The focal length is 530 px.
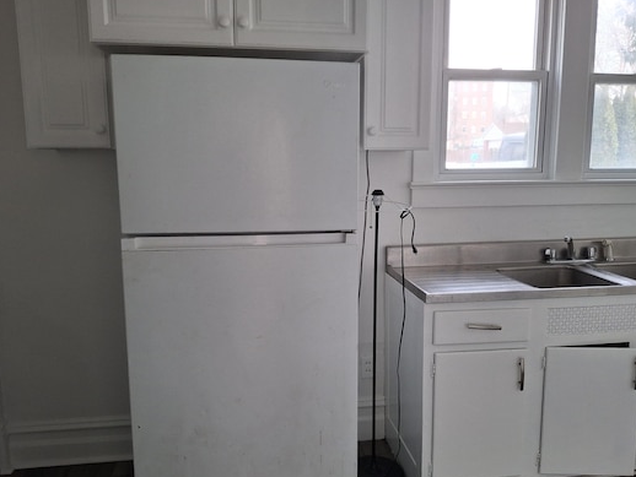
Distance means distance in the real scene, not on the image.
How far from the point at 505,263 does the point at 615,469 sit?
988 mm

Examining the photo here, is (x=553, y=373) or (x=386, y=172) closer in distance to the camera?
(x=553, y=373)

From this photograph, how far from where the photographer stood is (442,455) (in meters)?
2.04

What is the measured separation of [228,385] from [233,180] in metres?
0.65

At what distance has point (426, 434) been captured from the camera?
203 centimetres

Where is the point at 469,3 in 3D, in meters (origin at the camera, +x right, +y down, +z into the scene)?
(0.71, -1.10, 2.47)

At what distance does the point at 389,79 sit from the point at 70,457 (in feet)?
7.17

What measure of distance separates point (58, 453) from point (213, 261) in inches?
57.6

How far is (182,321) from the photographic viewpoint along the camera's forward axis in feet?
5.50

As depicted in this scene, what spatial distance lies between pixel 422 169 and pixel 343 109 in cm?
88

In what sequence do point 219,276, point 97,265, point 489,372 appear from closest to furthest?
point 219,276, point 489,372, point 97,265

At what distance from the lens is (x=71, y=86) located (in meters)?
1.97

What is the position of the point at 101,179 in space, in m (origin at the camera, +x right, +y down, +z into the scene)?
(-0.93, -0.25, 2.33)

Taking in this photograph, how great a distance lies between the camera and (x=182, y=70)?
1.61 metres

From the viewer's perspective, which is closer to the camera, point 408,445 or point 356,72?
point 356,72

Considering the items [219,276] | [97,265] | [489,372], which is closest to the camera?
[219,276]

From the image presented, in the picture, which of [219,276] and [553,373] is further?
[553,373]

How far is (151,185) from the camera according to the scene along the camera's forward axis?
5.35ft

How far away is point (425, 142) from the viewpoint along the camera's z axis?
214 cm

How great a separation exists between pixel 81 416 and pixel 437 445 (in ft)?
5.24

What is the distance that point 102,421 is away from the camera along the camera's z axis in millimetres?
2463

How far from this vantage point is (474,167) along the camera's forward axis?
2.58 metres

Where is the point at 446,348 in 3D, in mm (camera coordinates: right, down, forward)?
(492, 423, 2003)
